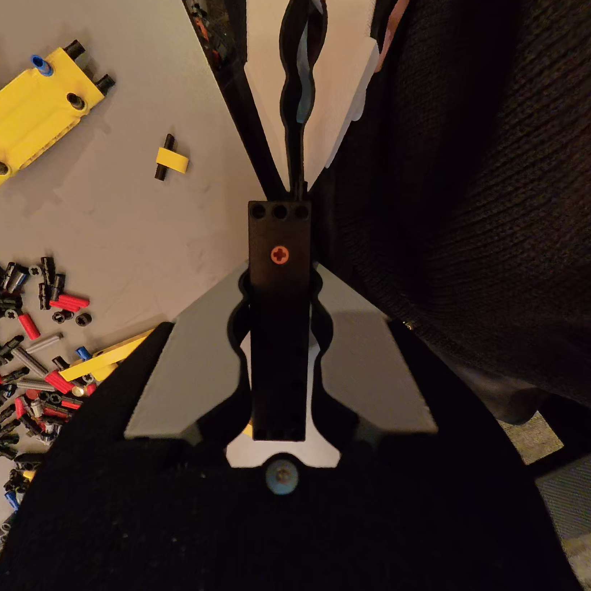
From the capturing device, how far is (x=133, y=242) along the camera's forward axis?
0.535 ft

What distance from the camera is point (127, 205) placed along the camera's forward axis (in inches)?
6.21

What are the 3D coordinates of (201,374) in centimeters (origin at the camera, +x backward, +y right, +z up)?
(-7.5, -2.5, -2.0)

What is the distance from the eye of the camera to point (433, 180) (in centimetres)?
17.9

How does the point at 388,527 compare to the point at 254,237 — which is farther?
the point at 254,237

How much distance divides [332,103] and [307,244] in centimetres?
6.9

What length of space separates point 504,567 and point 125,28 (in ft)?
0.735

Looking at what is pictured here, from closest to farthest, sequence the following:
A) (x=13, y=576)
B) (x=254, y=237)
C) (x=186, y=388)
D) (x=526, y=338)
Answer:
(x=13, y=576) < (x=186, y=388) < (x=254, y=237) < (x=526, y=338)

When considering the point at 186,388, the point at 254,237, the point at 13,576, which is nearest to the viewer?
the point at 13,576

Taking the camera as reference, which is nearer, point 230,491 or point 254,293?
point 230,491

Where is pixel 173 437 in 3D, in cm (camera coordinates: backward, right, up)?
(-6.2, -2.6, -3.0)

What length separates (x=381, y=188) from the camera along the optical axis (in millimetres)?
219

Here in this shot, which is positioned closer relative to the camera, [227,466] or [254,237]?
[227,466]

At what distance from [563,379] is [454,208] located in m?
0.140

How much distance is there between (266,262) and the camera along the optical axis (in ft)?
0.360

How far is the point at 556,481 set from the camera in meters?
0.291

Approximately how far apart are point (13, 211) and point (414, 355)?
0.707 feet

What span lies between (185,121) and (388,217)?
0.149m

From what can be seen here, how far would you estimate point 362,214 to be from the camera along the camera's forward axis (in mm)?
237

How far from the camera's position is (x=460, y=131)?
16.0 centimetres

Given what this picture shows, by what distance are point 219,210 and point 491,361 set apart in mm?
218

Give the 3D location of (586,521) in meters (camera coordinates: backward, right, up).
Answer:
(-0.301, 0.286, -0.222)

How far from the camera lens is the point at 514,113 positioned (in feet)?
0.438
